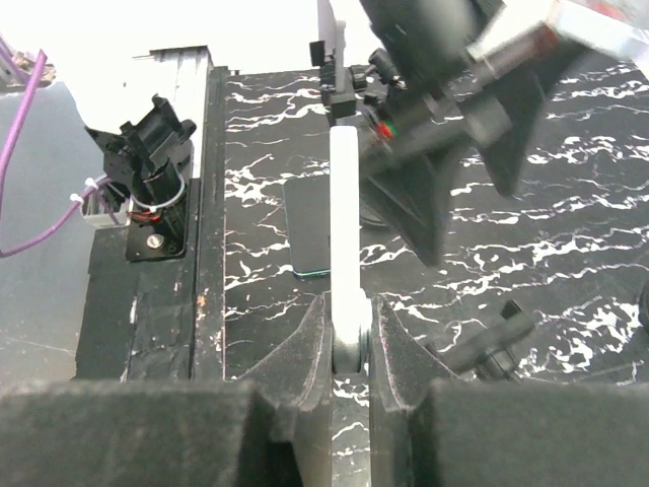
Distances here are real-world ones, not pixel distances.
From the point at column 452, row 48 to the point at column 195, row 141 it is 0.523 m.
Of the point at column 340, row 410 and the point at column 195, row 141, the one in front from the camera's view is the point at column 340, row 410.
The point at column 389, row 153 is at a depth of 0.210 m.
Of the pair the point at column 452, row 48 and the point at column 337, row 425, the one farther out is the point at column 337, row 425.
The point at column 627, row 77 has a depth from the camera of 0.704 m.
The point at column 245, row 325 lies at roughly 0.491 m from the camera.
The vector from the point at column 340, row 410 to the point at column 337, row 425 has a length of 0.015 m.
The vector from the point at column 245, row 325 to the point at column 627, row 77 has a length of 0.739 m.
